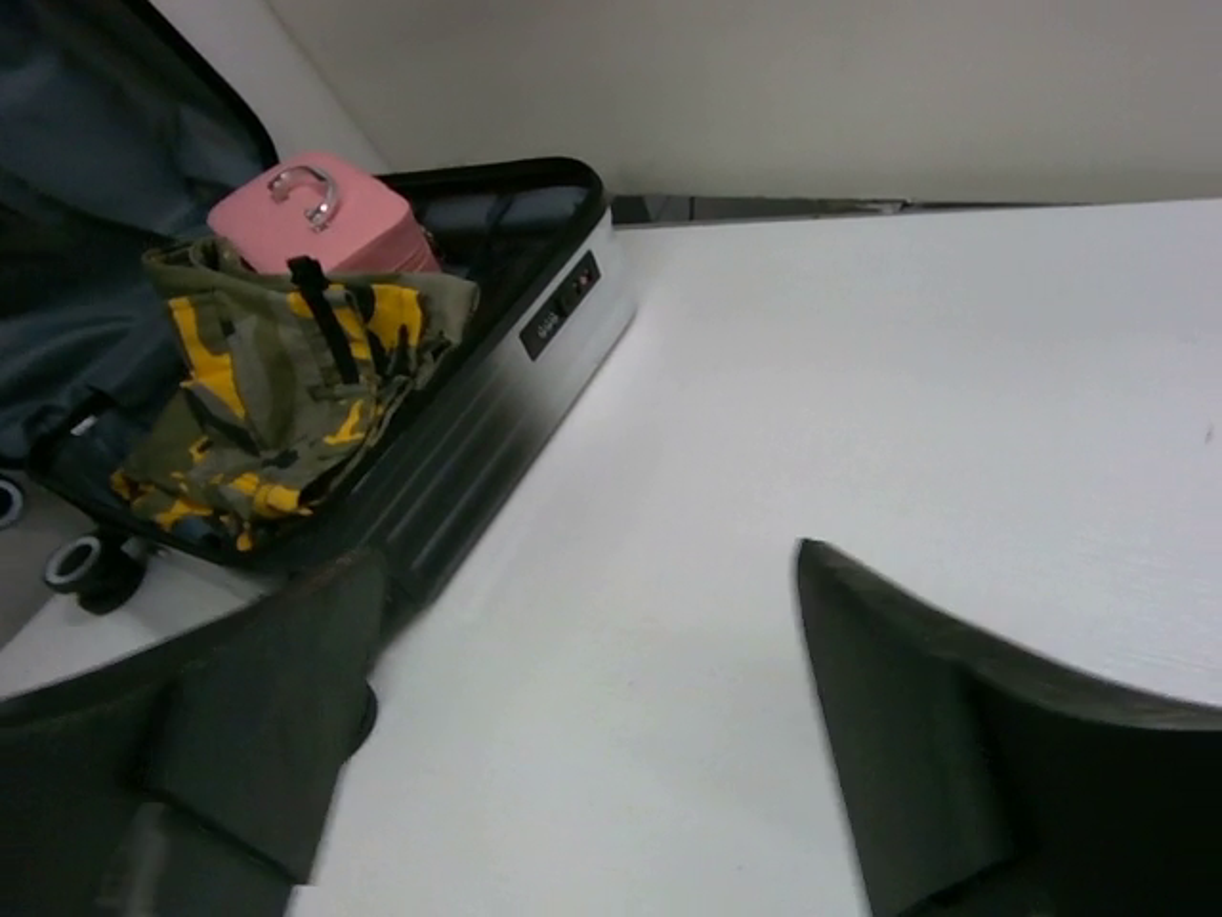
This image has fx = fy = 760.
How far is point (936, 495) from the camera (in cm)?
41.5
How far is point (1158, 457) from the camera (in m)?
0.38
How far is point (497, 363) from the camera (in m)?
0.49
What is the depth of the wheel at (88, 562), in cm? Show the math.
True size ≈ 6.7 cm
Opposite edges: (62, 546), (134, 591)
Size in the image = √((134 - 62)² + (591 - 546)²) = 85 px
Depth = focal length · true size / size in the image = 760 · 6.7 / 85 = 59.9 cm
